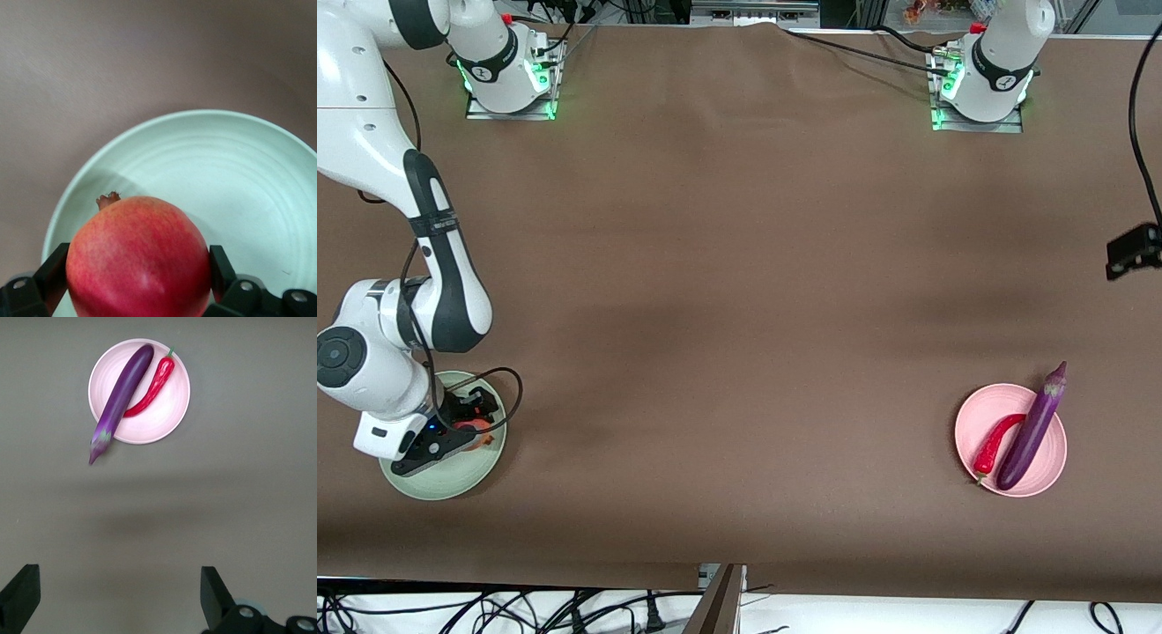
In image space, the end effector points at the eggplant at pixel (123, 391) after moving up.
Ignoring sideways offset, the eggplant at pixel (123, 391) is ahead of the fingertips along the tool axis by 14 in.
